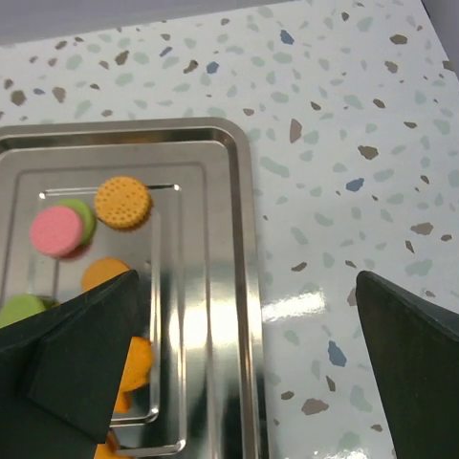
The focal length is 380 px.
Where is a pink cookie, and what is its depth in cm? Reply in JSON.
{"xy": [56, 229], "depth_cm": 31.6}
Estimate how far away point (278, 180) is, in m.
0.354
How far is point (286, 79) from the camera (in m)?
0.389
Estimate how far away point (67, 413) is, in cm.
9.2
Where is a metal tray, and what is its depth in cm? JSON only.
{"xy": [199, 408], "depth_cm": 29.1}
